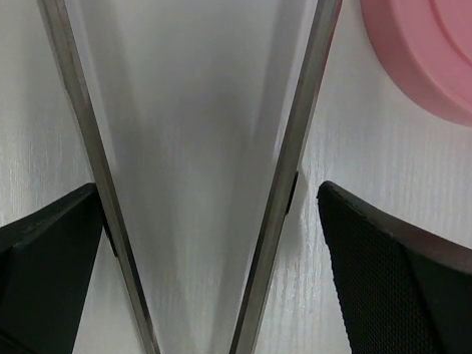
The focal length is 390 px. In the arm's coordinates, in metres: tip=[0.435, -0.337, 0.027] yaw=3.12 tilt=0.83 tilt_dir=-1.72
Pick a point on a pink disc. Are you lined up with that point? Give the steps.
Pink disc: pixel (444, 31)
Where the gripper would land, going straight down: (205, 188)
Error right in the image ≈ 0.085 m
Error up in the image ≈ 0.059 m
Image right, in the arm's axes = (cos(yaw), sin(yaw)) = (cos(3.12), sin(3.12)) = (-1.000, 0.022)
Image up, in the arm's axes = (-sin(yaw), cos(yaw)) = (-0.022, -1.000)
Move = error right * image right + error up * image up = 0.085 * (-1.000, 0.022) + 0.059 * (-0.022, -1.000) = (-0.086, -0.057) m
New position = tip + move = (0.435, -0.337) + (-0.086, -0.057) = (0.349, -0.394) m
Distance to move = sqrt((-0.086)^2 + (-0.057)^2) = 0.103 m
Lined up (within 0.02 m)? 0.103 >= 0.02, so no
